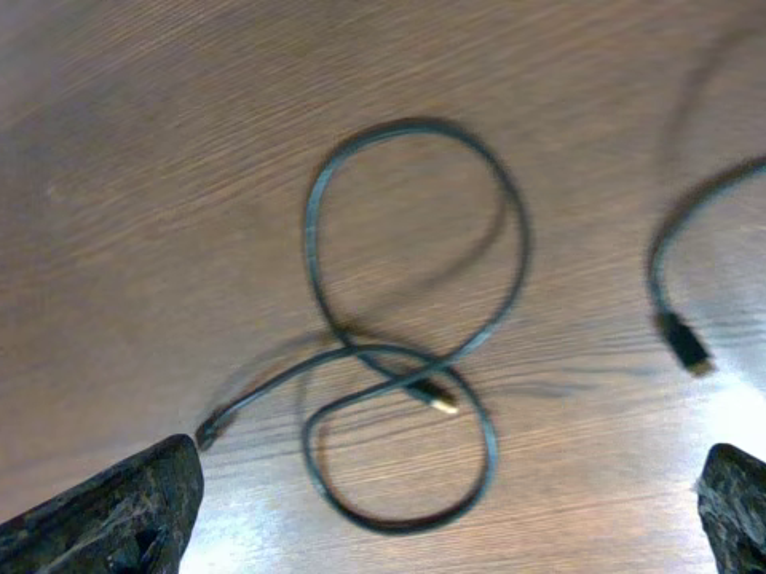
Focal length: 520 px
What is the projected distance from the fingertips to the small plug seen at x=685, y=343 along the approach direction? (in cm) Round it.
About 17 cm

is the small plug seen at x=685, y=343 more right than the gripper fingers
Yes

